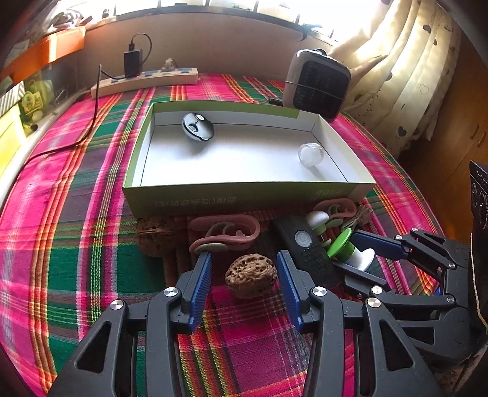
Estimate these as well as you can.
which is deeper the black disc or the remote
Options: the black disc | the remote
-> the black disc
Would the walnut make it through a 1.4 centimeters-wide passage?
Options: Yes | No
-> No
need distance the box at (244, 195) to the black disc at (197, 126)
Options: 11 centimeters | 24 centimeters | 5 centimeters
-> 11 centimeters
